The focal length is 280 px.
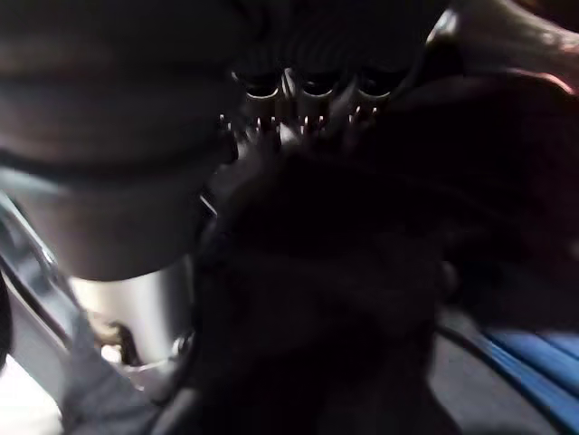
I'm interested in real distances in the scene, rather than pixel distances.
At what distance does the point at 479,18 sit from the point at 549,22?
0.103 ft

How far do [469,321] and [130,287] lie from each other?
13.3 cm

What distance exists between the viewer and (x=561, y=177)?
5.08 inches

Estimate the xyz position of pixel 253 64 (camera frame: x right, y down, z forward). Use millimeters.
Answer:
(-5, -39, 67)

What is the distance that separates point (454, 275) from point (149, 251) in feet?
0.410

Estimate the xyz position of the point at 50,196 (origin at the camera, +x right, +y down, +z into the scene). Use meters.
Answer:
(-0.040, -0.006, 0.051)

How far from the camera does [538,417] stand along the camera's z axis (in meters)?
0.105

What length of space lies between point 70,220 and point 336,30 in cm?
6.5

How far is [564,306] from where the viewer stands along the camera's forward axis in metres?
0.121

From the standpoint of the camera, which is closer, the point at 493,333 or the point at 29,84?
the point at 29,84

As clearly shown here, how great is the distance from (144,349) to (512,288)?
150 millimetres

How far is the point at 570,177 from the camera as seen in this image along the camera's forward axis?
0.127 m

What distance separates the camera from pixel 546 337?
10.8cm

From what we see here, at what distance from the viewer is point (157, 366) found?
0.076 meters

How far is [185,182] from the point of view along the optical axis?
59 mm

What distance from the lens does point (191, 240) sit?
2.73 inches

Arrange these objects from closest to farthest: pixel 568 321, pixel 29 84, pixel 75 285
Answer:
pixel 29 84 → pixel 75 285 → pixel 568 321

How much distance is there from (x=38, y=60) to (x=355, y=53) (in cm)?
6.2

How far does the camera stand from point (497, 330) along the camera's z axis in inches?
4.80

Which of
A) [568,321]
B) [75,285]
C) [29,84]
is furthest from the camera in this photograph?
[568,321]

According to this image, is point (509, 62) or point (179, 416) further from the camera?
point (509, 62)

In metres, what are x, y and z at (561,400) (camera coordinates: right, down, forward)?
(0.107, 0.063, 0.104)

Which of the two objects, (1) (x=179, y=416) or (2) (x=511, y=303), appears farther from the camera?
(2) (x=511, y=303)
